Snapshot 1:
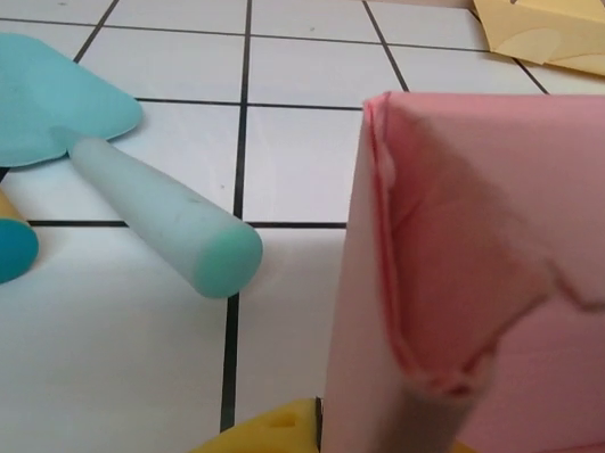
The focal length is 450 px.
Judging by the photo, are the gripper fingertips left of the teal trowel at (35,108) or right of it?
right
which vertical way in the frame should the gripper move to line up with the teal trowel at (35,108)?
up
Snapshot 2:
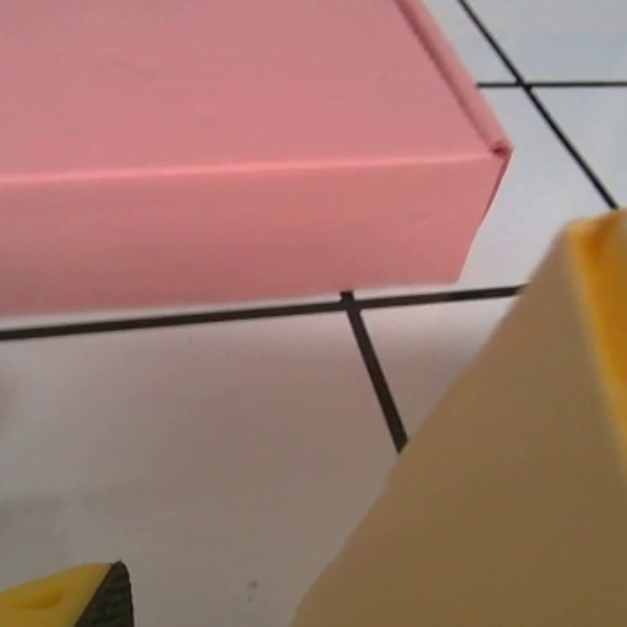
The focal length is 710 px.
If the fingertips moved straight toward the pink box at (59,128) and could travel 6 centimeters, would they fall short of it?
yes
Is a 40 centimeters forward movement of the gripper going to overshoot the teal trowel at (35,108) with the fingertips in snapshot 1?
yes
